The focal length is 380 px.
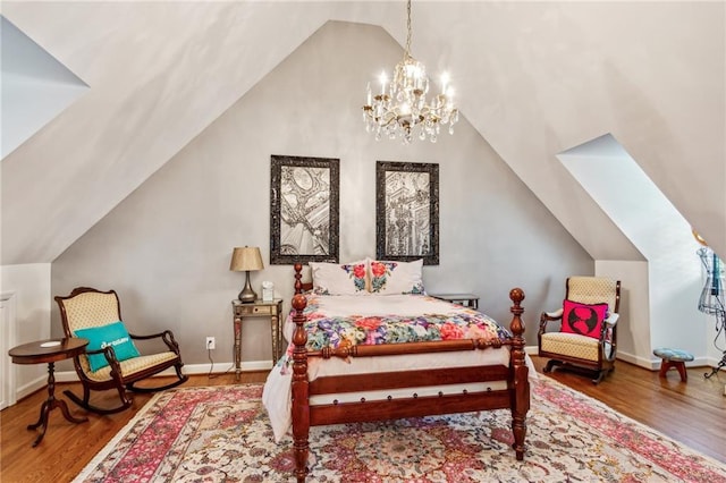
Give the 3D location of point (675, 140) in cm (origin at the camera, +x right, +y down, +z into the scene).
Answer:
(227, -74, 276)

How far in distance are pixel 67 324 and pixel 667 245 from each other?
5940 millimetres

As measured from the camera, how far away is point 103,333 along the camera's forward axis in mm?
3252

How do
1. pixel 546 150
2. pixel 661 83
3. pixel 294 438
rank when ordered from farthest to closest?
1. pixel 546 150
2. pixel 661 83
3. pixel 294 438

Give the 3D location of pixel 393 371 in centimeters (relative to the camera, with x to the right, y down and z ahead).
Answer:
(18, 78, 229)

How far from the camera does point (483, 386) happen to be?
7.93 ft

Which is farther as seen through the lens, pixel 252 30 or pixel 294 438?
pixel 252 30

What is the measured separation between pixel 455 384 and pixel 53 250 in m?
3.72

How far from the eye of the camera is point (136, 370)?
3.10 m

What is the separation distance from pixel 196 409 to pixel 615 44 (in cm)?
412

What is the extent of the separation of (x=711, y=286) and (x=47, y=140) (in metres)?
5.79

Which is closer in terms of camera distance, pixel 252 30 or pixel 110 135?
pixel 110 135

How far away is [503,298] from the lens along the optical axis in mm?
4680

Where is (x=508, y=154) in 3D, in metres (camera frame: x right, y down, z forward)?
(1.74, -1.04, 4.55)

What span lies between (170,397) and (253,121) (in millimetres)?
2856

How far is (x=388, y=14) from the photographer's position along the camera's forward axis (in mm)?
4203

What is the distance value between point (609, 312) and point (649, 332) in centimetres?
54

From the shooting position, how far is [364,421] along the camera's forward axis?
2.22 meters

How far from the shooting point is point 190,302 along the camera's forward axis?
13.1 feet

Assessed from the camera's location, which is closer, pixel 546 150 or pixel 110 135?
pixel 110 135

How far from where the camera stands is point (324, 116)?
14.3 feet

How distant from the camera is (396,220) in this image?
4461mm

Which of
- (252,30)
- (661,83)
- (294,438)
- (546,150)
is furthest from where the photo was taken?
(546,150)
